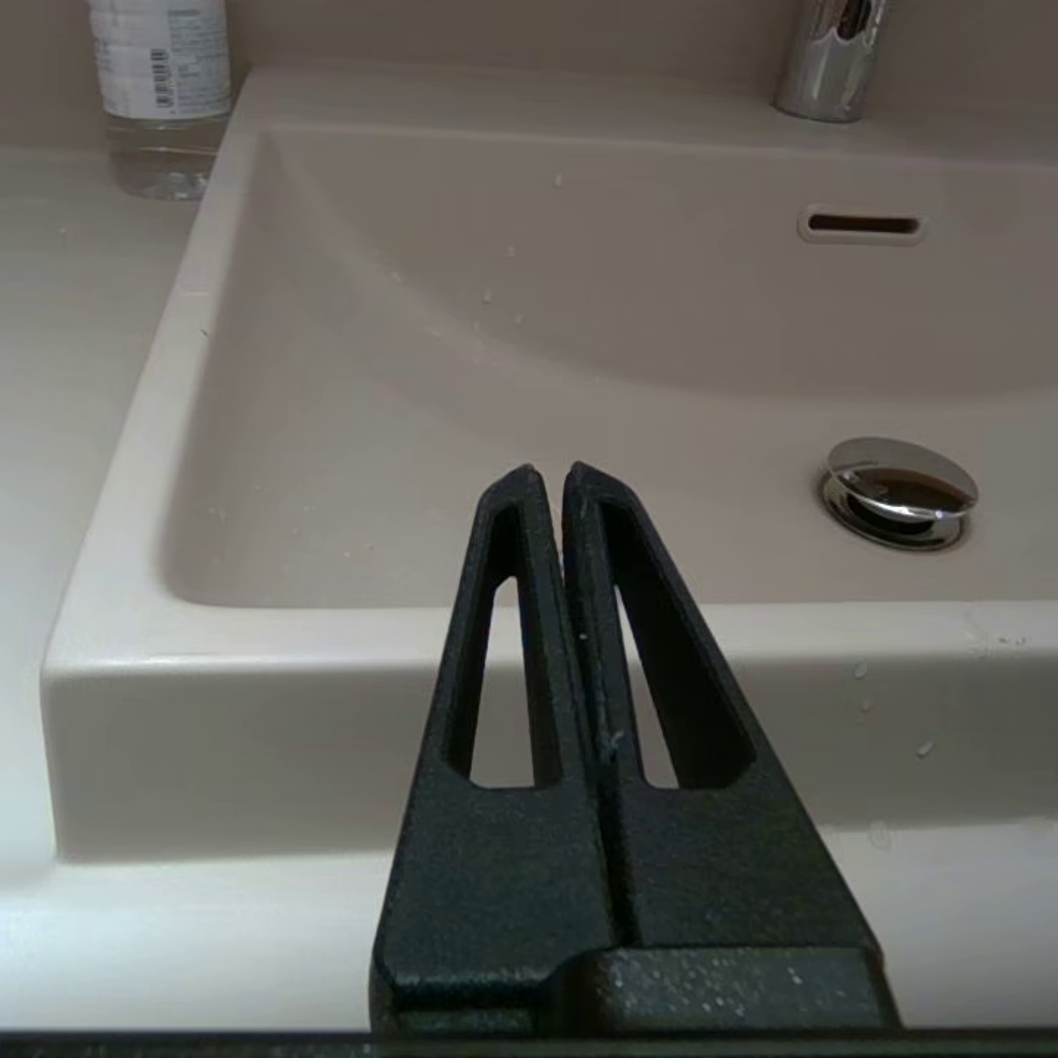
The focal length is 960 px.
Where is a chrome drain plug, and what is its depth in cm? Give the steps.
Pixel: (895, 490)
Endpoints: (824, 470), (966, 517)
Span in pixels = √((966 - 824)² + (517 - 470)²) = 150 px
Physical span ≈ 6.5 cm
Distance from the camera = focal length × physical span / span in pixels = 960 × 6.5 / 150 = 41.6 cm
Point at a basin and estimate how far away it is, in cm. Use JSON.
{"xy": [516, 276], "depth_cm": 48.1}
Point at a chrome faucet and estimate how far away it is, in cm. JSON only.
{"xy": [816, 93], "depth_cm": 51.7}
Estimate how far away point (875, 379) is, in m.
0.520
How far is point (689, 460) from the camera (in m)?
0.471
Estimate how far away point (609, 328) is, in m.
0.498
